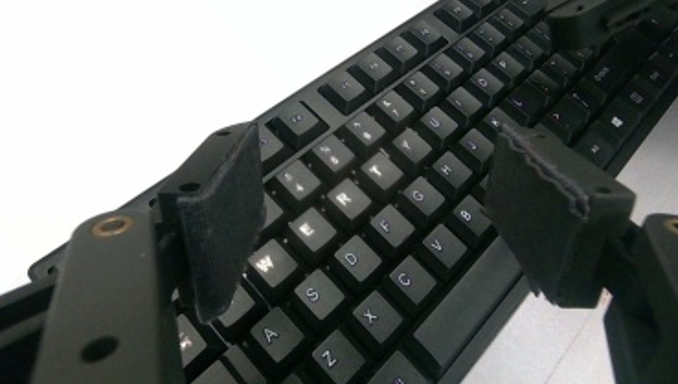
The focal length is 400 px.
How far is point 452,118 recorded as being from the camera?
0.182 metres

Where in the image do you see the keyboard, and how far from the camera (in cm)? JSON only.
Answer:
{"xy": [373, 210], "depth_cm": 15.7}

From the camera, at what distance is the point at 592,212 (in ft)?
0.240

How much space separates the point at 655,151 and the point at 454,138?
0.401 feet

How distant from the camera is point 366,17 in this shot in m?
0.235

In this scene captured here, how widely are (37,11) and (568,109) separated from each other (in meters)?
0.273

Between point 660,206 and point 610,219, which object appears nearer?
point 610,219

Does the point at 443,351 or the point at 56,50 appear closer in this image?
the point at 443,351

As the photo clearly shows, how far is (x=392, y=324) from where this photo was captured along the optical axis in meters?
0.136

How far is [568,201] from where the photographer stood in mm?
77

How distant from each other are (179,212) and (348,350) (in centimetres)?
8.0

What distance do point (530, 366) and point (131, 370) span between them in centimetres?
15.0

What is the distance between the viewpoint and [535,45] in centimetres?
20.5

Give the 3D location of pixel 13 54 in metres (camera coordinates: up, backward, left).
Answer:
(0.066, -0.194, 0.156)

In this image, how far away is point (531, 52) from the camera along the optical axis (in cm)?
20.2

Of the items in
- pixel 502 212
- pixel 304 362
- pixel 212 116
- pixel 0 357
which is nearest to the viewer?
pixel 0 357

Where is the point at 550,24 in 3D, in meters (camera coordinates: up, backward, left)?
(0.074, -0.173, -0.094)

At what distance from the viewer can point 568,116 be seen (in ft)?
0.611
